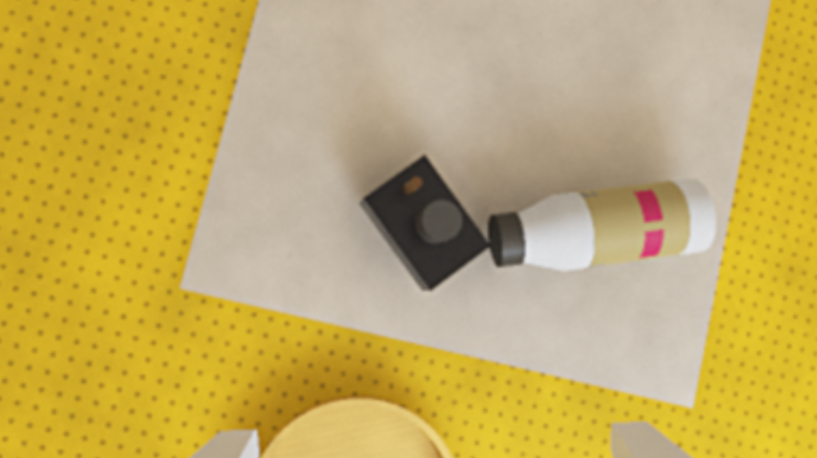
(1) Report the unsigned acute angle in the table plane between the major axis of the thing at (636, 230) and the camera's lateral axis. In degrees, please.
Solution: 8
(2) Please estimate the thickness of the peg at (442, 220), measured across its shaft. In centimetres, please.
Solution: 2.1
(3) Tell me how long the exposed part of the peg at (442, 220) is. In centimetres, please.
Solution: 2.3
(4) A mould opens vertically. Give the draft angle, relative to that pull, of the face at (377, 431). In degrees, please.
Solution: 90
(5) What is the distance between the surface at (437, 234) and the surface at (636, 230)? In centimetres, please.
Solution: 11.3
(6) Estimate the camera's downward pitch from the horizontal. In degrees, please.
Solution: 81
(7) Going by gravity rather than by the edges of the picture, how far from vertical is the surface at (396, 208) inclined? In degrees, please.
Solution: 90
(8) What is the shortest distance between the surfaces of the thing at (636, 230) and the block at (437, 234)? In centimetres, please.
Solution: 0.5
